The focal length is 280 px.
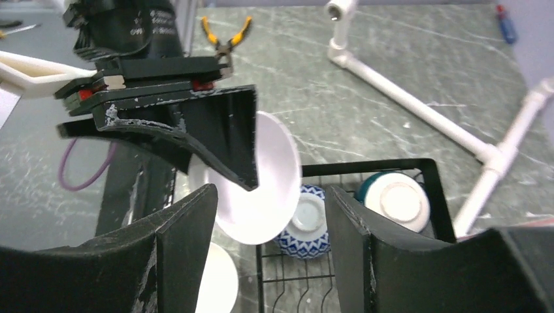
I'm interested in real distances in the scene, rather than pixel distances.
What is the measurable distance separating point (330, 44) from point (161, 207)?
1.449ft

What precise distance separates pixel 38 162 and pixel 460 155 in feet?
2.541

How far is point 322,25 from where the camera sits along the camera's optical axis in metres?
0.643

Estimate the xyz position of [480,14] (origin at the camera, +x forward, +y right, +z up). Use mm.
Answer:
(660, 467, 331)

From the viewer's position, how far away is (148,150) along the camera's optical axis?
0.221 m

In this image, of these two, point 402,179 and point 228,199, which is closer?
point 228,199

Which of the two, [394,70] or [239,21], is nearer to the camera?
[394,70]

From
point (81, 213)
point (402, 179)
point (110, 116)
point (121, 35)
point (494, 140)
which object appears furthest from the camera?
point (494, 140)

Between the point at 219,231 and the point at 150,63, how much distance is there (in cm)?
36.0

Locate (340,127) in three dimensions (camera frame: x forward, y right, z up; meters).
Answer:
(0.546, 0.112, 0.053)

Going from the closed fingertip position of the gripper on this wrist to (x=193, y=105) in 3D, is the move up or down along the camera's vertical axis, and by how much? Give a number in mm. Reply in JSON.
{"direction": "up", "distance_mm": 50}

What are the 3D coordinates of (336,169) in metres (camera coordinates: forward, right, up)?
(0.461, 0.089, -0.023)

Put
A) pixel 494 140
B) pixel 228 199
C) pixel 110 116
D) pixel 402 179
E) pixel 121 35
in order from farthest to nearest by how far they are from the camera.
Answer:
pixel 494 140
pixel 402 179
pixel 228 199
pixel 121 35
pixel 110 116

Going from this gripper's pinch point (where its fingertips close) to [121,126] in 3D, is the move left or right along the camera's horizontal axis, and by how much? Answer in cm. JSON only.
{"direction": "left", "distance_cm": 7.5}

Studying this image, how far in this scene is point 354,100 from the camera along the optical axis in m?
0.568

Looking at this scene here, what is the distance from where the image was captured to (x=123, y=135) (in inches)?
8.13

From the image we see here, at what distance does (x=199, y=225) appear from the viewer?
0.390ft

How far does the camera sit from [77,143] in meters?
0.523

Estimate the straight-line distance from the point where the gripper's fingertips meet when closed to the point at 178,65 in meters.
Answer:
0.096

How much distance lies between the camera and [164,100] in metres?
0.155

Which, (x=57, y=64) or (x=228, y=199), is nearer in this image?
(x=57, y=64)

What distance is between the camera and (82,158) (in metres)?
0.512

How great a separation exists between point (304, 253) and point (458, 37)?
23.35 inches

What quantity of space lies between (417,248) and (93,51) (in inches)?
7.90

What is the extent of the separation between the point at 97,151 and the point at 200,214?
50.1 cm

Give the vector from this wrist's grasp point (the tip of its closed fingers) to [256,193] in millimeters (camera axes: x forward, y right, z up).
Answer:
(125, -19, -18)

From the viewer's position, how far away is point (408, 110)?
0.560 metres
